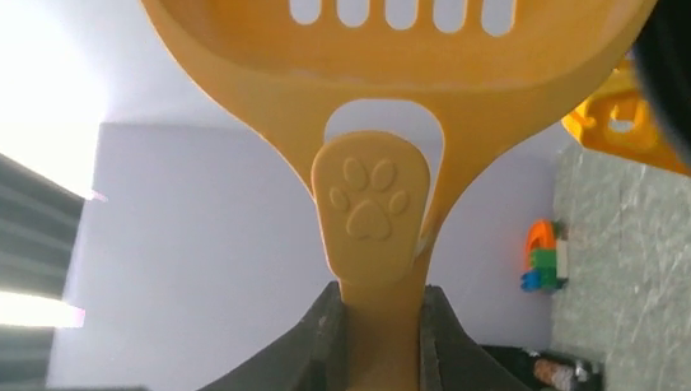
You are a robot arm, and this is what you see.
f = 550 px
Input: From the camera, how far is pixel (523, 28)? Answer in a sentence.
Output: Pixel (523, 28) is at a depth of 12.2 cm.
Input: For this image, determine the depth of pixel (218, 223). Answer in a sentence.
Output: The camera sees pixel (218, 223) at a depth of 107.4 cm.
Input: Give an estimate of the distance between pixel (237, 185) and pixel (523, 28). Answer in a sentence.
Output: Taking depth into account, pixel (237, 185) and pixel (523, 28) are 99.6 cm apart.
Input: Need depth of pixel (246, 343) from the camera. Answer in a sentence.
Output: The distance between the lens and pixel (246, 343) is 102.1 cm.
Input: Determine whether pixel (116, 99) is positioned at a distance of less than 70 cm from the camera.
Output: no
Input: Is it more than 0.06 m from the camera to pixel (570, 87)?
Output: yes
